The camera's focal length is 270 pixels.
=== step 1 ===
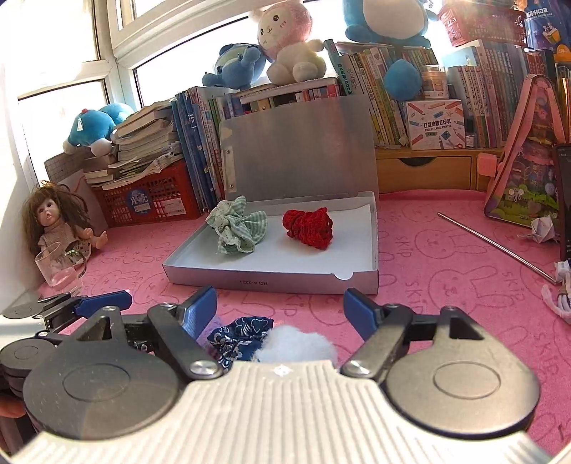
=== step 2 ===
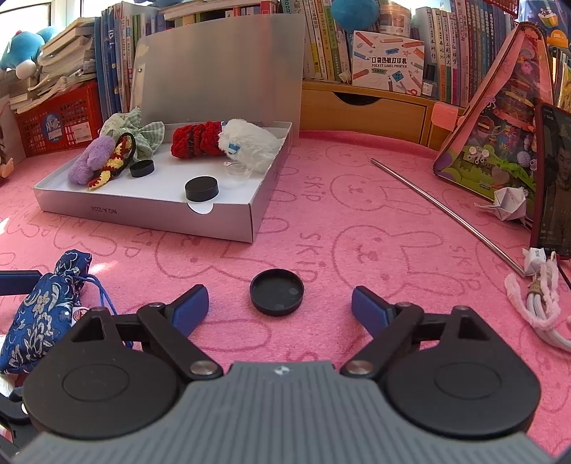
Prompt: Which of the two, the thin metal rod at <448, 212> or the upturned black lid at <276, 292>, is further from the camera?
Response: the thin metal rod

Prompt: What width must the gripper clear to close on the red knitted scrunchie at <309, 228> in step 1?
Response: 0.068 metres

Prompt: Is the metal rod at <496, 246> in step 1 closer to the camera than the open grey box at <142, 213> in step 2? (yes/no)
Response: no

